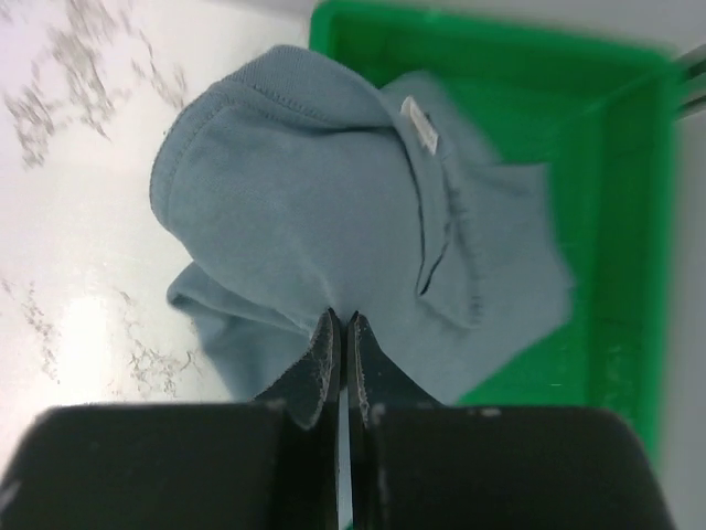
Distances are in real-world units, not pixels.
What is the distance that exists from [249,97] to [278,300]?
0.074 metres

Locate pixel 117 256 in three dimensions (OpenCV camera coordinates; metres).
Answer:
(-0.158, -0.006, 0.290)

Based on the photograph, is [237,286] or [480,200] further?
[480,200]

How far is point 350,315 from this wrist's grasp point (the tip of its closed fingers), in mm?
6

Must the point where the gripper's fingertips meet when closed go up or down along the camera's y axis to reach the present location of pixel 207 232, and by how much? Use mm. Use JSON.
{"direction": "up", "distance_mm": 33}

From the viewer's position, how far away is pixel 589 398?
33.3 centimetres

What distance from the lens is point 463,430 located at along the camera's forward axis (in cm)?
3.3

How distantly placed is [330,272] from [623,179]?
270mm

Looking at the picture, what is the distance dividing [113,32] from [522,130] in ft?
0.987

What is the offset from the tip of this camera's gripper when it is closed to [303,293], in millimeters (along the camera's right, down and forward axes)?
(-15, -11, 6)

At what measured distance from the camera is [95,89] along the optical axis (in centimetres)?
28.7

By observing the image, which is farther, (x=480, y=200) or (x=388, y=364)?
(x=480, y=200)

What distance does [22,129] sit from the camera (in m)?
0.281

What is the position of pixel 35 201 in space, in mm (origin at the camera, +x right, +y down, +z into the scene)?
(-208, -43, 282)

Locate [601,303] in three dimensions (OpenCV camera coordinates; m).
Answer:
(0.191, 0.028, 0.327)

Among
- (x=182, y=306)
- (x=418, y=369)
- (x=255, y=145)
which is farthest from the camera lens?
(x=182, y=306)

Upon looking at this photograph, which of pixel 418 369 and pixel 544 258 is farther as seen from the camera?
pixel 544 258

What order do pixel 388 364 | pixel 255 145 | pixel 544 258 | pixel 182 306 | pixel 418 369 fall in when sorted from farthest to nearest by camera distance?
1. pixel 544 258
2. pixel 182 306
3. pixel 418 369
4. pixel 255 145
5. pixel 388 364

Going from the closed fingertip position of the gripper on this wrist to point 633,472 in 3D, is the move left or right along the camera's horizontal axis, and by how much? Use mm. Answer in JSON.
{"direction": "right", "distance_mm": 22}

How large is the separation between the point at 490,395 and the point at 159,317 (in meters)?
0.248

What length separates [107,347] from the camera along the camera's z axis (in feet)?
0.948

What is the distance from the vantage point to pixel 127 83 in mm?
290

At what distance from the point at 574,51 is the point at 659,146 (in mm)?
85

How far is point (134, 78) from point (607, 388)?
40.1 centimetres

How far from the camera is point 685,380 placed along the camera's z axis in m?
0.282

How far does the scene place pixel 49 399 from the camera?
0.930ft

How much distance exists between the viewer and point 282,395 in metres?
0.082
